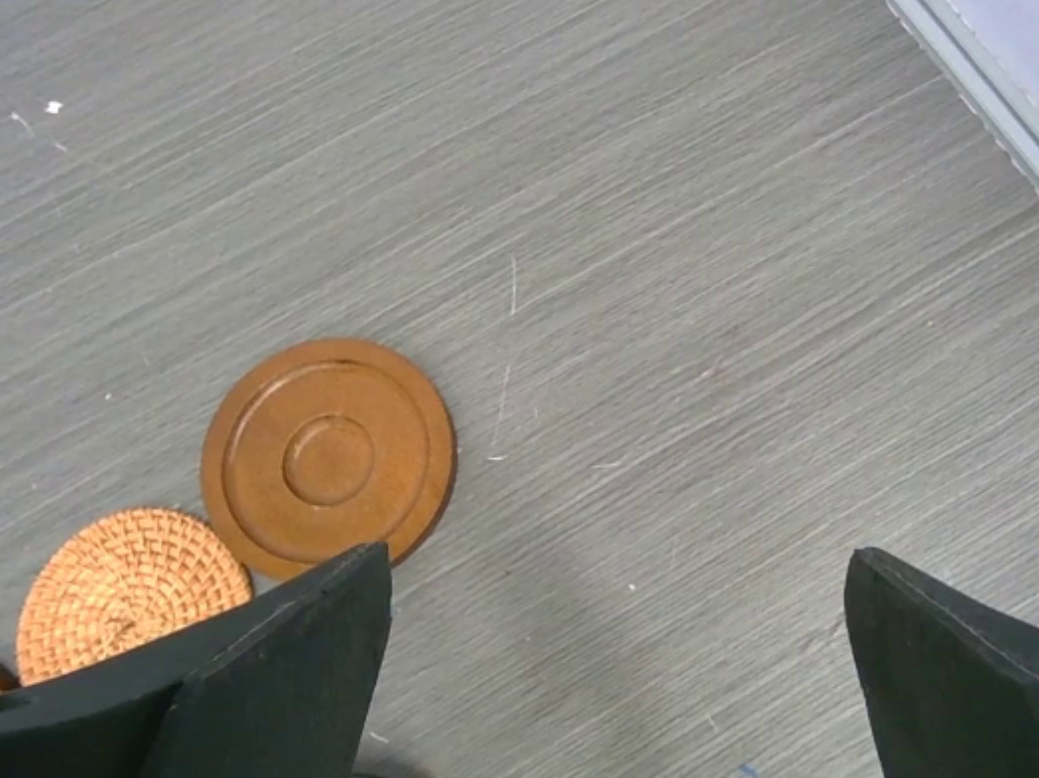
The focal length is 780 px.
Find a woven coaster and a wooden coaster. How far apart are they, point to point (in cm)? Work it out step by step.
Woven coaster: pixel (144, 572), depth ≈ 32.8 cm
Wooden coaster: pixel (329, 446), depth ≈ 33.8 cm
Offset in the image plane ≈ 9.2 cm
Depth offset = 33.8 - 32.8 = 1.0 cm
Straight-line distance = √(offset in the image plane² + depth offset²) = √(9.2² + 1.0²) = 9.3 cm
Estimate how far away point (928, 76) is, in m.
0.379
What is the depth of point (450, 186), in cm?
37.3
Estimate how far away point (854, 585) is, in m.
0.145
